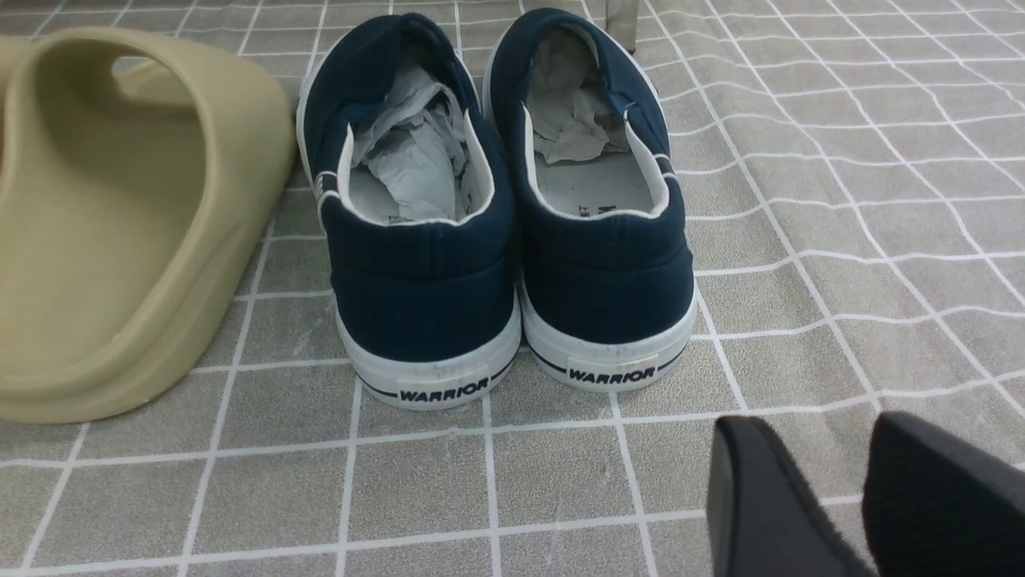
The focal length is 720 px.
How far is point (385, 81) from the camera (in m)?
0.28
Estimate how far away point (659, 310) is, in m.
0.26
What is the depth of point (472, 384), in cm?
27.2
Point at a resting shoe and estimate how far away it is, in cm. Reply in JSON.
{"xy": [400, 149], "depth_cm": 30.2}
